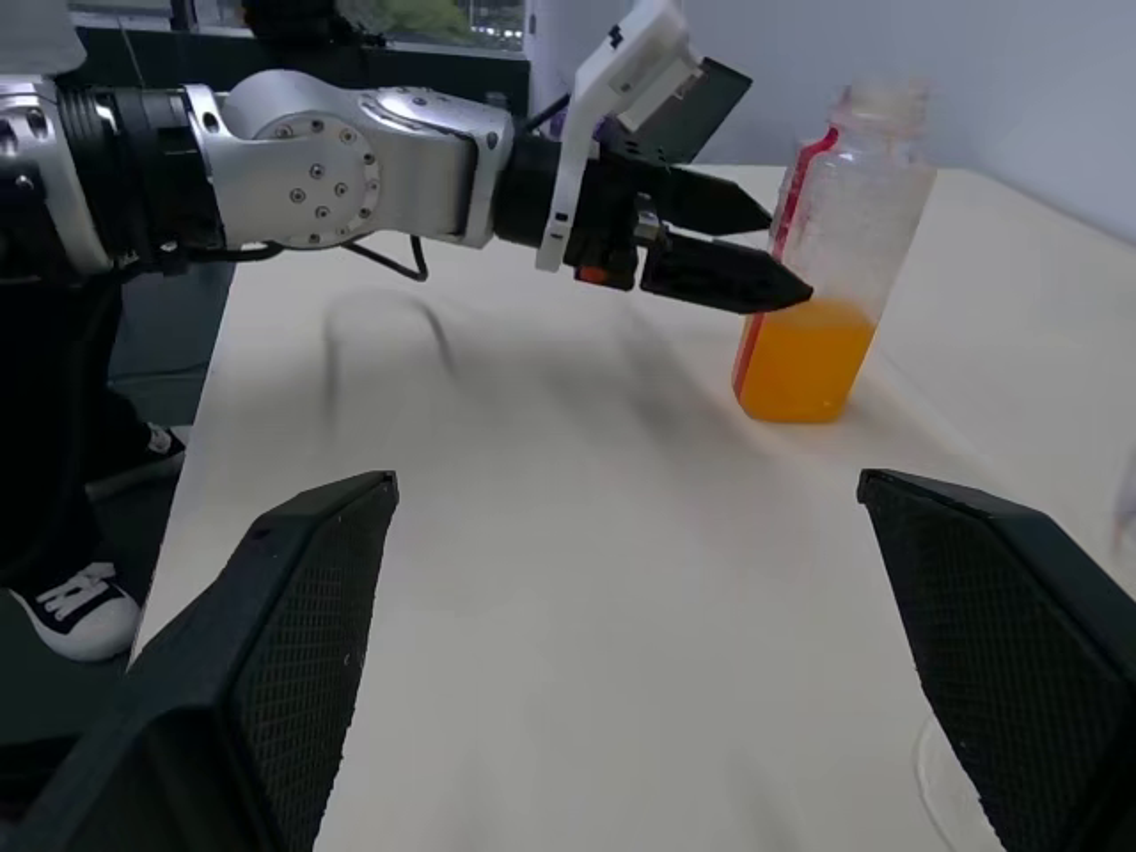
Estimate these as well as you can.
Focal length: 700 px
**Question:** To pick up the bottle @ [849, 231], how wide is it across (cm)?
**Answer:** 6.0 centimetres

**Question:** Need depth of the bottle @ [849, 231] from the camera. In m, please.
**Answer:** 0.292 metres

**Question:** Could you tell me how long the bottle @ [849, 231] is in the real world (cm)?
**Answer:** 15.6 centimetres

